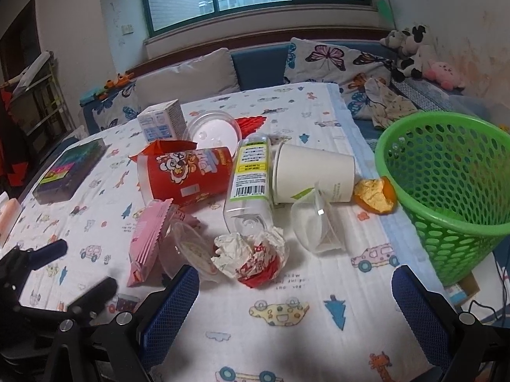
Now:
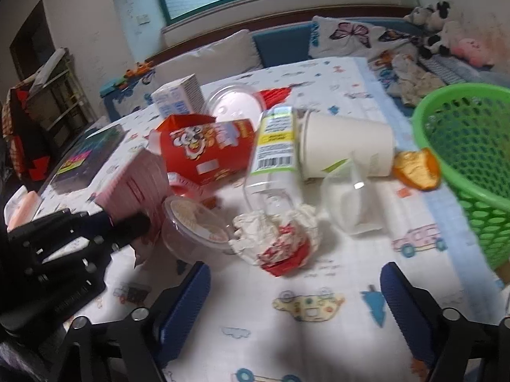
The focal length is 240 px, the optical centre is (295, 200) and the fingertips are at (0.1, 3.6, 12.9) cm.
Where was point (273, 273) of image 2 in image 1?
[249, 285]
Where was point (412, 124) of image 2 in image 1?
[375, 153]
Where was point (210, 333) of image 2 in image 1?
[195, 337]
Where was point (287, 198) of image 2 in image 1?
[260, 221]
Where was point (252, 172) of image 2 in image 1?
[230, 198]
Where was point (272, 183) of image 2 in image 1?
[247, 209]
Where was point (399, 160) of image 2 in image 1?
[360, 187]
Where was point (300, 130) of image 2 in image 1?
[273, 158]
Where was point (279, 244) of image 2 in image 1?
[253, 260]
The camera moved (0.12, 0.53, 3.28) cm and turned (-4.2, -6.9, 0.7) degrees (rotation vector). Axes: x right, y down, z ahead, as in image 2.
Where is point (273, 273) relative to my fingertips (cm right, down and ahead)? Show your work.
In image 1: (249, 285)
Lens distortion: small
Without the rotation = (249, 285) rotated by (4.2, 6.9, -0.7) degrees = (280, 265)
Disparity in y = 265 - 273 = -8 px, too small to triangulate
Estimated depth ≈ 16.7 cm
Right of the camera ≈ -1.5 cm
Down from the camera ≈ 5.3 cm
Offset = (right, down, depth) - fingertips = (-1.5, 5.3, 16.7) - (0.1, 3.6, 12.9) = (-1.6, 1.7, 3.8) cm
Between the fingers? no
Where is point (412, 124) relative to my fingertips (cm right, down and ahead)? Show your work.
In image 1: (375, 153)
Lens distortion: too large to triangulate
Estimated depth ≈ 26.7 cm
Right of the camera ≈ 14.8 cm
Down from the camera ≈ -9.5 cm
Offset = (right, down, depth) - fingertips = (14.8, -9.5, 26.7) - (0.1, 3.6, 12.9) = (14.7, -13.1, 13.8) cm
Between the fingers? no
